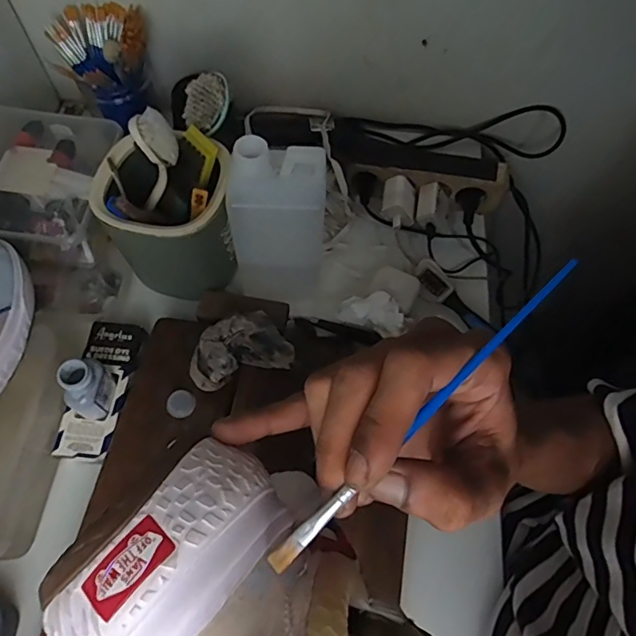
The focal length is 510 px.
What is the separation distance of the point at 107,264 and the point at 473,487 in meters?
0.539

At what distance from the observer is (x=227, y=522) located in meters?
0.180

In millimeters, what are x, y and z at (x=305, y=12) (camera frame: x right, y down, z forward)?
(-15, -363, 604)

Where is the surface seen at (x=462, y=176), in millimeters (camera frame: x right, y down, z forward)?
(173, -169, 609)

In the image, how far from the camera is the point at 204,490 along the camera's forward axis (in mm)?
182

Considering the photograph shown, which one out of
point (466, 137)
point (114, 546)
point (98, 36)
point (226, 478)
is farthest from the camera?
point (466, 137)

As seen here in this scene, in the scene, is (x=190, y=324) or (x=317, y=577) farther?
(x=190, y=324)

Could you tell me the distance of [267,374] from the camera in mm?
507

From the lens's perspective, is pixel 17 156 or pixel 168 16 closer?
pixel 17 156

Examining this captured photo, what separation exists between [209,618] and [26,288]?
0.389 meters

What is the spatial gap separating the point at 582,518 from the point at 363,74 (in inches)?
22.81

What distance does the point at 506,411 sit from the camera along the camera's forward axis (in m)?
0.216

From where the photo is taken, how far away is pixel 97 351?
527 millimetres

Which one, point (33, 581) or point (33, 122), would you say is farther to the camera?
point (33, 122)

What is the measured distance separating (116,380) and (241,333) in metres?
0.143

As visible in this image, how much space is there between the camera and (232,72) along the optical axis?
26.65 inches

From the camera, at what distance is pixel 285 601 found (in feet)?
0.598

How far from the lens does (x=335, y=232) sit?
638 mm

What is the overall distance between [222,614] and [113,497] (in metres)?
0.341

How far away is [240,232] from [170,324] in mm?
135

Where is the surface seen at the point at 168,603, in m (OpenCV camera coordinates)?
(-0.048, 0.092, 0.164)

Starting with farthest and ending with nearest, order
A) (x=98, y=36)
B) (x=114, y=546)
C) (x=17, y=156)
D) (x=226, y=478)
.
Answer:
(x=98, y=36), (x=17, y=156), (x=226, y=478), (x=114, y=546)

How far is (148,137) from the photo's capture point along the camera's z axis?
0.422 metres
